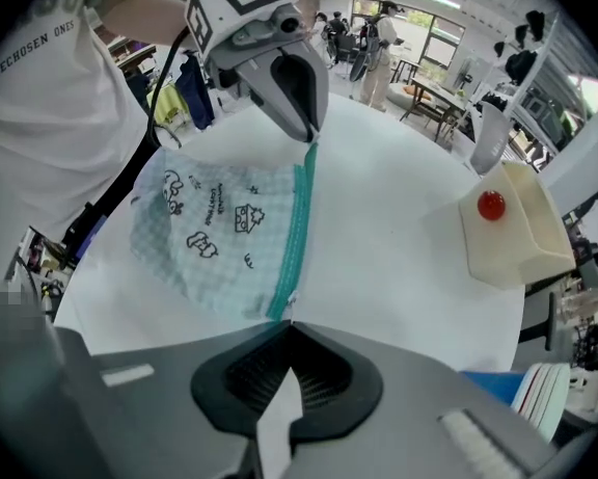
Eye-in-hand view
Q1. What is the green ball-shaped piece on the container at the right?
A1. It's red, not green.

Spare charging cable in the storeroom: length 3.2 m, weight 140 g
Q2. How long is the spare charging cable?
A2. 3.2 m

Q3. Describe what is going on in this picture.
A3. A gripper is holding the end of the teal edging on a light blue checked pouch that lies on a white round table, while another gripper's jaws are in the foreground. A cream container with a shiny red ball-shaped piece on it stands to the right. Behind the table is a busy room with people, tables and shelves.

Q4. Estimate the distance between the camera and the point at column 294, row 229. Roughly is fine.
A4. ~12 centimeters

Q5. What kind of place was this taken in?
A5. It looks like a busy indoor workspace with tables, shelves and large windows.

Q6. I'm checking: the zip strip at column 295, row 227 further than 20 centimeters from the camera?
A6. no

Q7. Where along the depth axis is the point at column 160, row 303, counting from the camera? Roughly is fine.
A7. ~10 centimeters

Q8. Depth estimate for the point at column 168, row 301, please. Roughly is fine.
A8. ~10 centimeters

